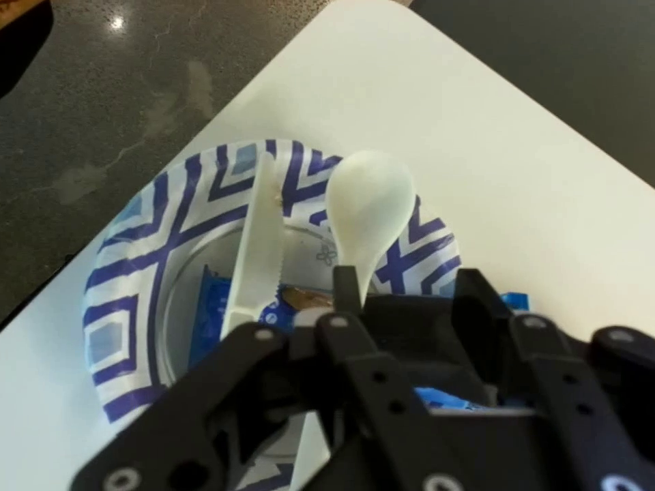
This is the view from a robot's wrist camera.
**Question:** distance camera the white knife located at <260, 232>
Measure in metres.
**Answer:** Around 0.182 m.

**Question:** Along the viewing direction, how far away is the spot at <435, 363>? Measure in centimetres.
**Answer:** Around 17.8 cm.

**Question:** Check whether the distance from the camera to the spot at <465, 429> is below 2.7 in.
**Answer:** Nope.

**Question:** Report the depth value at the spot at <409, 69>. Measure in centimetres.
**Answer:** Around 29.6 cm.

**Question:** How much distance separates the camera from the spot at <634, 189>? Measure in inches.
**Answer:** Around 12.5 in.

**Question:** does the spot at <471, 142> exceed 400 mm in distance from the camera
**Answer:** Nope.

